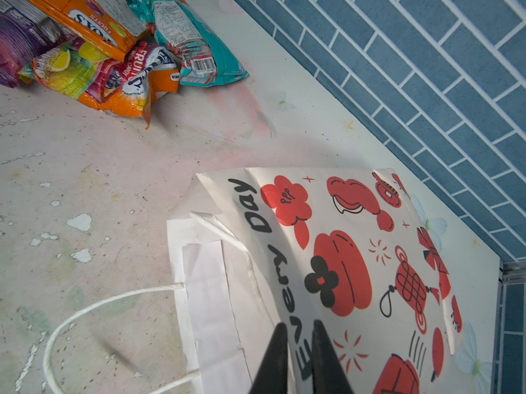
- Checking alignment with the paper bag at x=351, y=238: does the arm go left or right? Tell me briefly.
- Confirmed: right.
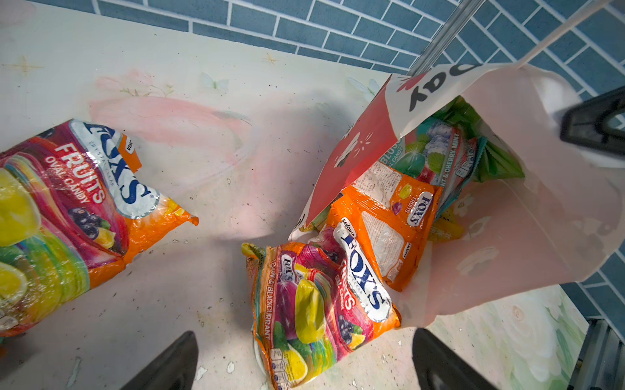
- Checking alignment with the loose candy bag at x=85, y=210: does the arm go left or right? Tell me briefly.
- Confirmed: left.
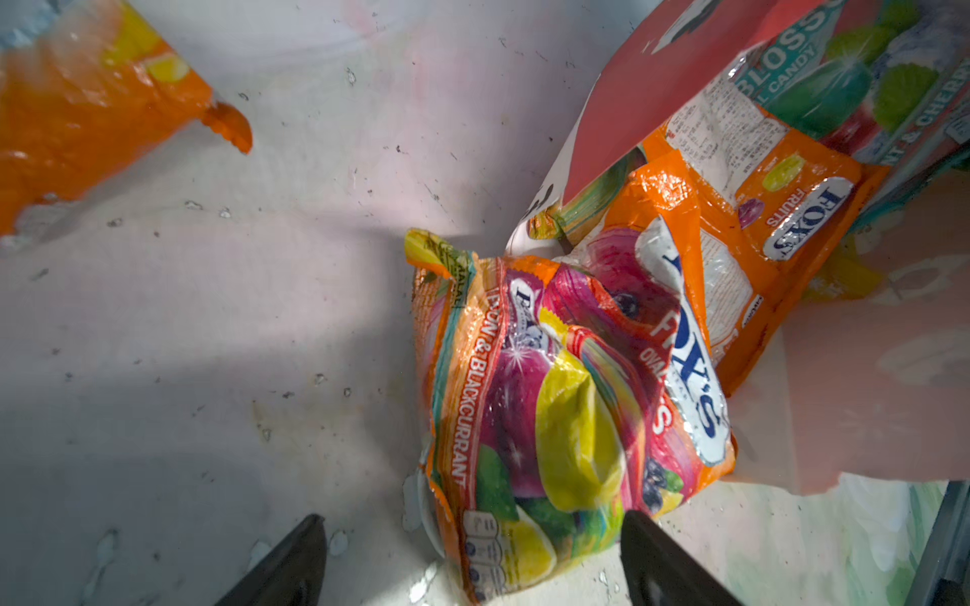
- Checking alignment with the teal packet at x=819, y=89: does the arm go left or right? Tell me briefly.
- Confirmed: right.
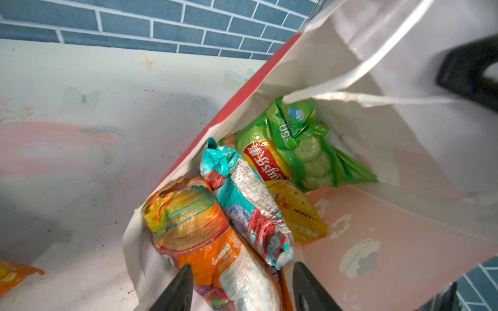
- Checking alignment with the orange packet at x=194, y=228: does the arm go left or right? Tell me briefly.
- Confirmed: left.
